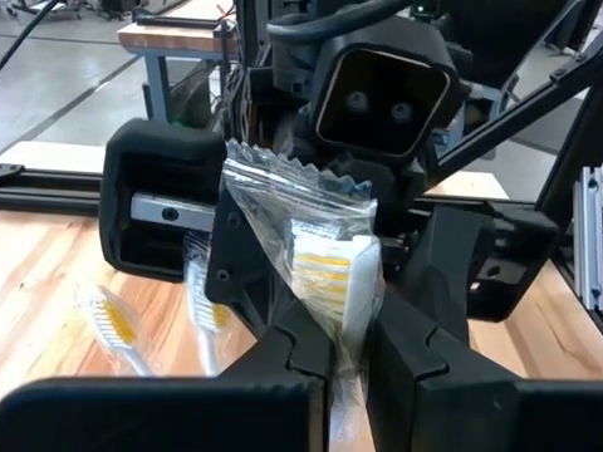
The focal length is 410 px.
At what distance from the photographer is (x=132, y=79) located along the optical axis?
3.25 metres

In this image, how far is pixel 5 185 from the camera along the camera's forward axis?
1.727 ft

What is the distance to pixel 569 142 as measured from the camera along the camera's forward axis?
0.44 meters

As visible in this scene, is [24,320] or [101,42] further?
[101,42]

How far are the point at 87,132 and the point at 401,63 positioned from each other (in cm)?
268.8

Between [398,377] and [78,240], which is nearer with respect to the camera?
[398,377]

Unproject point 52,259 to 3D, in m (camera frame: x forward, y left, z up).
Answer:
(0.439, 0.269, -0.036)

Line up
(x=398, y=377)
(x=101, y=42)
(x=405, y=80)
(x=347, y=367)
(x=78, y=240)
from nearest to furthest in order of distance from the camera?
(x=398, y=377), (x=347, y=367), (x=405, y=80), (x=78, y=240), (x=101, y=42)

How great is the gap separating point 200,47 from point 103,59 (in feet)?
9.91

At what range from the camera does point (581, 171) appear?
0.44 metres

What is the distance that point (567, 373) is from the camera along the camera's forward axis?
35.5 cm

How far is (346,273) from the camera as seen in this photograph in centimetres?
8.3

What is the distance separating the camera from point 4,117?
2621mm

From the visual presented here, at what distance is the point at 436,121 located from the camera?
0.513 ft

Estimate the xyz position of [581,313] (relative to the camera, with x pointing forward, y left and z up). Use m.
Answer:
(0.414, -0.290, -0.091)

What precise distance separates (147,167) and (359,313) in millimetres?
105

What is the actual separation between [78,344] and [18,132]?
8.796ft

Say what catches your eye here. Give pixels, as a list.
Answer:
- clear wrapper (322, 239)
